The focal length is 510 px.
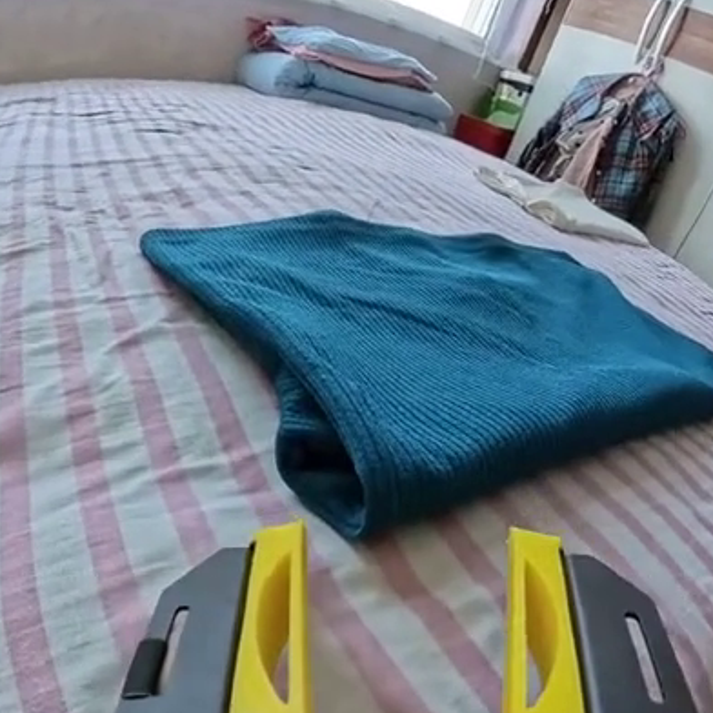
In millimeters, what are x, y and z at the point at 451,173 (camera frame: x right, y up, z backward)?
(253, 519, -1421)

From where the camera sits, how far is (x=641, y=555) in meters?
0.30

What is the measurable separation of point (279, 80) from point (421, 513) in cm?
208.6

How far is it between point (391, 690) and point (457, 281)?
477mm

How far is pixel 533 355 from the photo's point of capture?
1.649 feet

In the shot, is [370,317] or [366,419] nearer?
[366,419]

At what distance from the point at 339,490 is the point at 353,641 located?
9.3 centimetres

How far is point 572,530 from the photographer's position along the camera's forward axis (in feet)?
1.00

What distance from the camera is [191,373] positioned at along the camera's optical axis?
37.2 centimetres

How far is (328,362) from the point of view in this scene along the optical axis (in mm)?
337

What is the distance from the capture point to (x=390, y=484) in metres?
0.26

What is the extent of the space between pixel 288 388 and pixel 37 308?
0.25 meters

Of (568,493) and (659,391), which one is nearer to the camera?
(568,493)

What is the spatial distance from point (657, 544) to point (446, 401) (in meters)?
0.19

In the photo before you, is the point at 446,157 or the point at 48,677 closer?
the point at 48,677

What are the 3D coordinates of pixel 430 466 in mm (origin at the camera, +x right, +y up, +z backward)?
(40, -58, -272)

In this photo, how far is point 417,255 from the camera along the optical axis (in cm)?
66.2

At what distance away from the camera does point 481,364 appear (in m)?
0.45

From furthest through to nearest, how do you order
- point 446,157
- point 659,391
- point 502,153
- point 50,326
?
point 502,153
point 446,157
point 659,391
point 50,326

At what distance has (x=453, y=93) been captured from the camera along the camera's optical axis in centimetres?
299.7

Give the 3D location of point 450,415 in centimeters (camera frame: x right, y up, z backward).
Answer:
(6.1, -3.7, -33.0)

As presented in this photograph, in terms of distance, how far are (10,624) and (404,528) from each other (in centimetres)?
21.3

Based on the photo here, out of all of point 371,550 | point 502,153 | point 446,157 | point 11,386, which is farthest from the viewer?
point 502,153
